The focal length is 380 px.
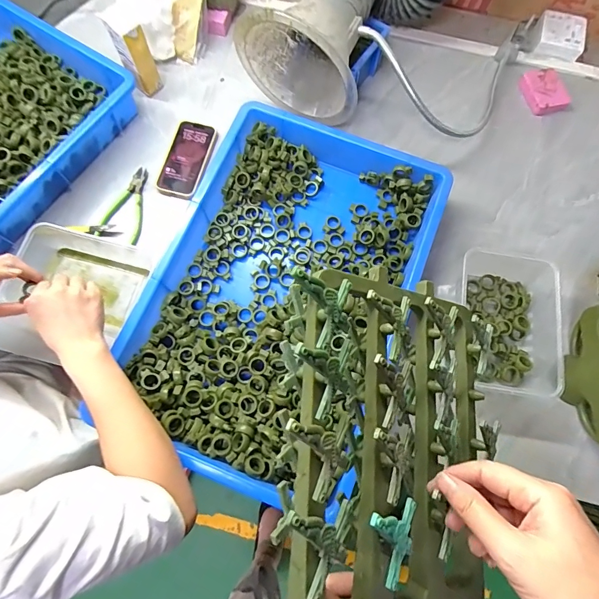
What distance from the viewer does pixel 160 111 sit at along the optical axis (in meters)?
0.74

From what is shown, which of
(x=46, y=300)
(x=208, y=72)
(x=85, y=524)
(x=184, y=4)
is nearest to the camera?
(x=85, y=524)

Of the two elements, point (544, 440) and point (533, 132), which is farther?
point (533, 132)

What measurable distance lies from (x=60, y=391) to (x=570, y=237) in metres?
0.92

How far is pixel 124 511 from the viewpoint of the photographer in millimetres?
400

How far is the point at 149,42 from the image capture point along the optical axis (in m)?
0.70

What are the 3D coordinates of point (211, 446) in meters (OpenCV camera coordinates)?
(-0.119, 0.198, 0.516)

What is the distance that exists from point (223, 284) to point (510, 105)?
65.9 cm

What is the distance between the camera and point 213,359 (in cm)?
58.5

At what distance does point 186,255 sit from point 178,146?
0.22 metres

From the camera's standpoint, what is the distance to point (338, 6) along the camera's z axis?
23.03 inches

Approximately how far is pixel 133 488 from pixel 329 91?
26.32 inches

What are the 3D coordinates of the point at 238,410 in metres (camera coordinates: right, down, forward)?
(-0.087, 0.159, 0.546)

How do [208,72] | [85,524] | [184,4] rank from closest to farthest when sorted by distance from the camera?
[85,524], [184,4], [208,72]

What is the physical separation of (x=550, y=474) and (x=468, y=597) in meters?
0.35

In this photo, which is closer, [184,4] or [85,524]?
[85,524]

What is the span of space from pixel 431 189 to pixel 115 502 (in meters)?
0.63

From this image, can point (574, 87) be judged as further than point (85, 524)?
Yes

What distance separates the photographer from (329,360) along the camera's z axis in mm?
251

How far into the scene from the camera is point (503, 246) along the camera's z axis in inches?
26.74

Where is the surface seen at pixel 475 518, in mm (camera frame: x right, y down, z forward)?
(117, 145, 253)

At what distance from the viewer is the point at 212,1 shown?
72.2 cm

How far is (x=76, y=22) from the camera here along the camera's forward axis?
75.3 cm
